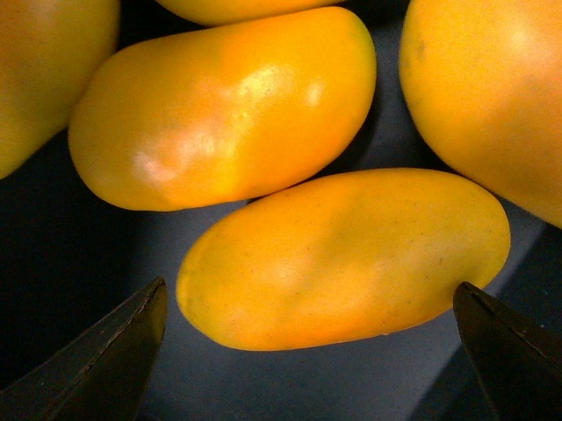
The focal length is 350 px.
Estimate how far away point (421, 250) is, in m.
0.098
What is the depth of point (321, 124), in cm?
10.0
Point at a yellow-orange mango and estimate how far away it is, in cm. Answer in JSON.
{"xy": [342, 258], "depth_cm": 9.9}
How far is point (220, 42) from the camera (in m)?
0.098
